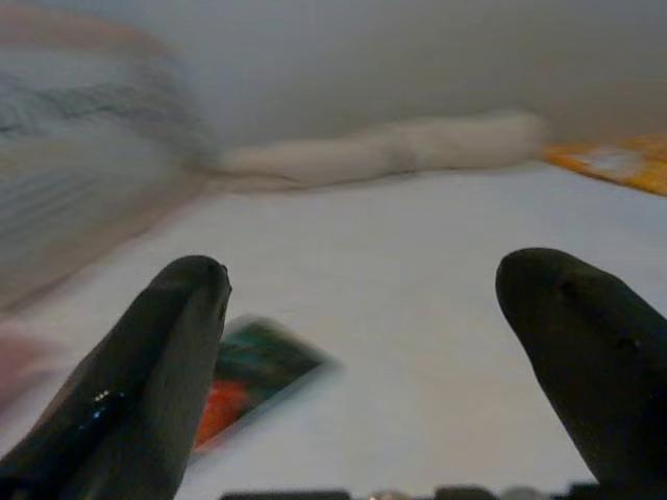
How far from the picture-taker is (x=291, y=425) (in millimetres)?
354

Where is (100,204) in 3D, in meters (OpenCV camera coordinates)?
(-0.480, -0.089, 0.874)

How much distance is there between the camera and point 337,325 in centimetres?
48.8

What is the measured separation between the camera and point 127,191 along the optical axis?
95.3 centimetres

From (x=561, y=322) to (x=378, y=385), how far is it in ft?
1.083

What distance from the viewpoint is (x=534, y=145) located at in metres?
1.002

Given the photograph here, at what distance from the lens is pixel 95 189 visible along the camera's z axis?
869 millimetres

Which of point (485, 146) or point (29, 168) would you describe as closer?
point (29, 168)

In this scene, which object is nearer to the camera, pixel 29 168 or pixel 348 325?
pixel 348 325

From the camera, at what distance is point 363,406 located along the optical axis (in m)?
0.367

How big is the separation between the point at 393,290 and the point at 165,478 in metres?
0.492

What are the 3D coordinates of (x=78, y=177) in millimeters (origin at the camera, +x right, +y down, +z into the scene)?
(-502, -139, 834)

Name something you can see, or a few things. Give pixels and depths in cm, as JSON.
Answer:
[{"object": "packet", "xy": [254, 378], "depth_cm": 40.8}]

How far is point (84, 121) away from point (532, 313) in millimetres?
1002

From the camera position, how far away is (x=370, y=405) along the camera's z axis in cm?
36.7

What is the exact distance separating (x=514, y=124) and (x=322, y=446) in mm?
911

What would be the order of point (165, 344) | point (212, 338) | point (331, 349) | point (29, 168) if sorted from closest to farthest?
1. point (165, 344)
2. point (212, 338)
3. point (331, 349)
4. point (29, 168)

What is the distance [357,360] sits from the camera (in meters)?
0.424
